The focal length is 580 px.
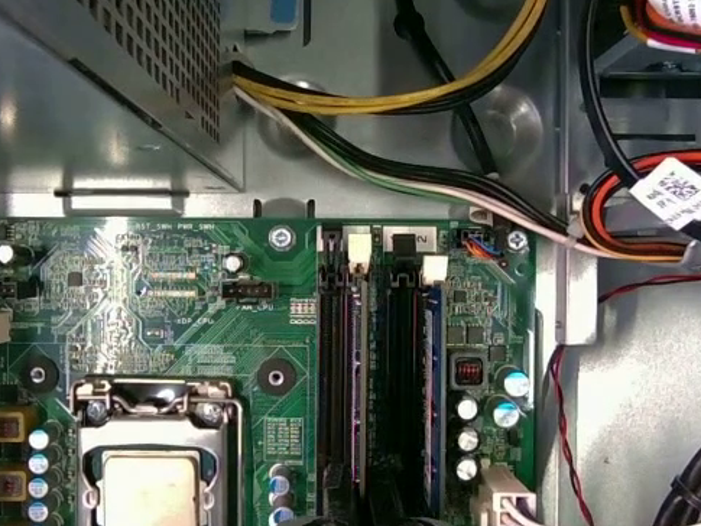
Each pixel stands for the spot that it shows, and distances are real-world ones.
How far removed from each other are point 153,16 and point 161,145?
0.024 metres

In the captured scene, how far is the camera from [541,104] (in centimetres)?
18.9

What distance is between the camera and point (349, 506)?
0.125 meters

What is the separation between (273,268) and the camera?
17.7 cm

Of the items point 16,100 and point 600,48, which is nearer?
point 16,100

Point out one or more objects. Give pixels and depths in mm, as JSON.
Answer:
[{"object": "large green motherboard", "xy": [122, 286], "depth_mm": 176}]

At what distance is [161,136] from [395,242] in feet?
0.262

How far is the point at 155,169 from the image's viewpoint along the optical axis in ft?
0.461

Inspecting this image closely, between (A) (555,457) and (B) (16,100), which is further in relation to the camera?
(A) (555,457)

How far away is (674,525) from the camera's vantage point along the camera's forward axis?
13.7cm

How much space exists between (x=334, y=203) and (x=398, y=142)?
2.8cm

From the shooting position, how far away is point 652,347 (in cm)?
19.5

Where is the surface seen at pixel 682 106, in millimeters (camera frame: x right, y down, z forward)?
(105, -50, 185)

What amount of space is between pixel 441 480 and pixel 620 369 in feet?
0.257

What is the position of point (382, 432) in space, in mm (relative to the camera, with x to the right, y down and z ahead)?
(9, 48, 163)

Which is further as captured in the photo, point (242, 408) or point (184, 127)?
point (242, 408)

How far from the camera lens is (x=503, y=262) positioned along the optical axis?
178mm

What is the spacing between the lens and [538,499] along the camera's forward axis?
7.30 inches
